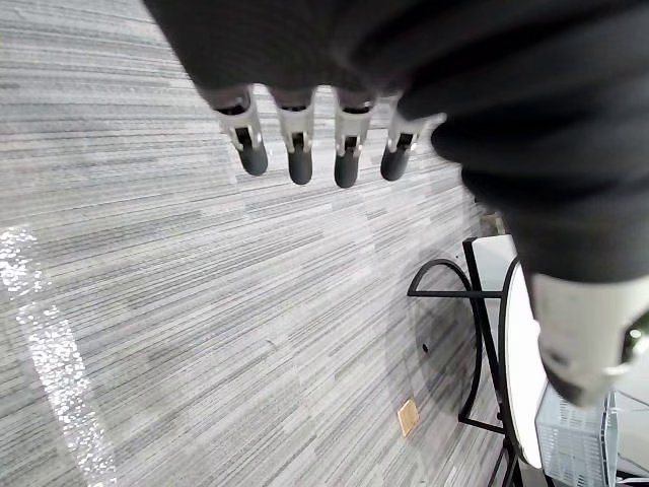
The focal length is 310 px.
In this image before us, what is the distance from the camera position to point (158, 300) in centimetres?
51.0

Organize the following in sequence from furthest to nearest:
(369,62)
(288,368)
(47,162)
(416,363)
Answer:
1. (416,363)
2. (288,368)
3. (47,162)
4. (369,62)

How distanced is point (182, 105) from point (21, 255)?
346 millimetres

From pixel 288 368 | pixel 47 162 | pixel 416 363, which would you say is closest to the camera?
pixel 47 162

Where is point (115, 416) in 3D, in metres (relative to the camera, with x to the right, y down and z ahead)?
(-0.322, 0.242, 0.454)

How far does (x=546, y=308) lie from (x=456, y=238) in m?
1.364

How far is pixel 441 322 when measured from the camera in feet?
3.852

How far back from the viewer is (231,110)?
105mm

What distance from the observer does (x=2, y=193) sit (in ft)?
1.308

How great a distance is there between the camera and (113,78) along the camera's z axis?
1.639 feet

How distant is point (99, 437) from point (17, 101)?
486 millimetres

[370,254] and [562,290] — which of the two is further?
[370,254]

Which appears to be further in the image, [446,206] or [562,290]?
[446,206]

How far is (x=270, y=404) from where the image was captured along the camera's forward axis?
2.122 feet

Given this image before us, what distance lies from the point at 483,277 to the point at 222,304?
1.221 metres

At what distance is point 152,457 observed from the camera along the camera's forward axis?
0.480m

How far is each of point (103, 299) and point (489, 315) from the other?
1332 mm

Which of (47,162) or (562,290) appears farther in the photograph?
(47,162)

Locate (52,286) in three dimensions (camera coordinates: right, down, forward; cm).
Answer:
(-38.7, 4.7, 42.3)

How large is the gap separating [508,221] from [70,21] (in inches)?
27.20

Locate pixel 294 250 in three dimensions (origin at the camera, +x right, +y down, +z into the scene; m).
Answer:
(-0.091, -0.006, 0.728)

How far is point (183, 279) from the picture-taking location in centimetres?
54.0

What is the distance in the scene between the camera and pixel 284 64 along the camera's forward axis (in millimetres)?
66
